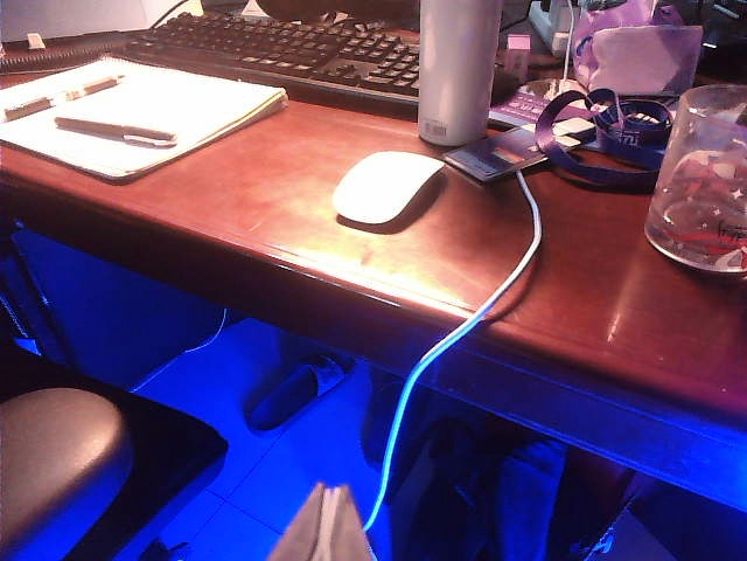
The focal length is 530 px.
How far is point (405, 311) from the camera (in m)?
0.31
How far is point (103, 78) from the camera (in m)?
0.60
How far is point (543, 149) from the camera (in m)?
0.44
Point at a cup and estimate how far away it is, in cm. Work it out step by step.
Pixel: (703, 175)
Endpoints: (695, 88), (695, 268)
Size in pixels = 268 − 88 = 180 px
Real size ≈ 10.9 cm
Depth = focal length × real size / size in pixels = 530 × 10.9 / 180 = 32.1 cm
